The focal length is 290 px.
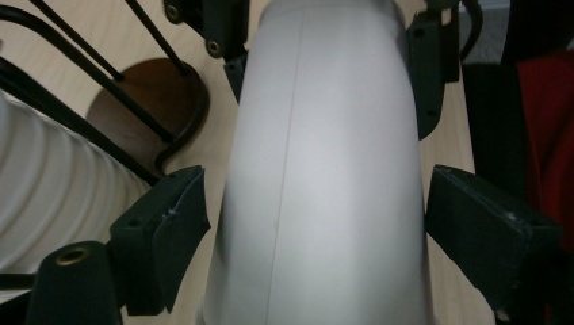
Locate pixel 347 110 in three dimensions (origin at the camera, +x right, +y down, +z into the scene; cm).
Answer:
(1.5, -1.3, 7.4)

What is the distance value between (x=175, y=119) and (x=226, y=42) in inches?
5.18

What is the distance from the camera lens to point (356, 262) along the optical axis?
67 mm

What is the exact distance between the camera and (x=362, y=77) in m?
0.073

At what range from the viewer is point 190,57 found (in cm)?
28.0

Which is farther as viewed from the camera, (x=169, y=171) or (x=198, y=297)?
(x=169, y=171)

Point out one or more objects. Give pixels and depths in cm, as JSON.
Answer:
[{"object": "cup", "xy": [325, 168], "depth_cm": 7.4}]

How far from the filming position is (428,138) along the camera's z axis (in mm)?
196

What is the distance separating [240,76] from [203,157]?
11.5cm

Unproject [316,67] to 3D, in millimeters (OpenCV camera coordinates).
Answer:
(7, -24, 74)

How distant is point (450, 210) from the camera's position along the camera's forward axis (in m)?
0.080

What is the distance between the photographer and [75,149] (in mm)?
145

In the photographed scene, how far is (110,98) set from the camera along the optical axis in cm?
25.8

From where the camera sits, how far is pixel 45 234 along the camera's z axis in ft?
0.416

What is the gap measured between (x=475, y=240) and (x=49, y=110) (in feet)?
0.567

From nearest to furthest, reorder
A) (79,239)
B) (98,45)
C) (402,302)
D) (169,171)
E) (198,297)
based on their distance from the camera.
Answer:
(402,302), (79,239), (198,297), (169,171), (98,45)

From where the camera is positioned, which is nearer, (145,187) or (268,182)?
(268,182)

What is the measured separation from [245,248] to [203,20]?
96mm
